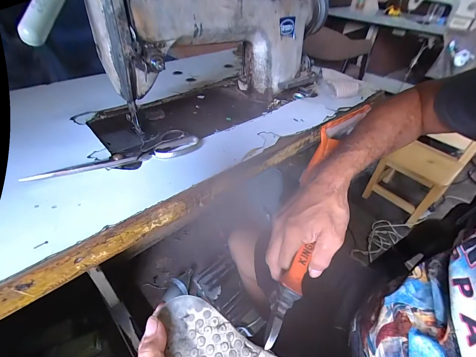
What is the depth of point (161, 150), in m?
0.383
